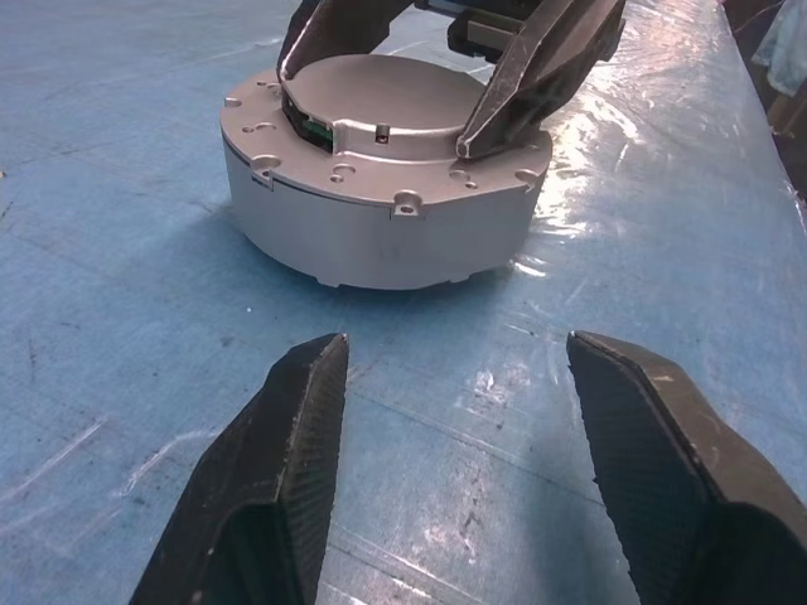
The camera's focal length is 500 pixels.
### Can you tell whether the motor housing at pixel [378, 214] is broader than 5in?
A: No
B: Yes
A

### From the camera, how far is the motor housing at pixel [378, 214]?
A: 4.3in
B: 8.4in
A

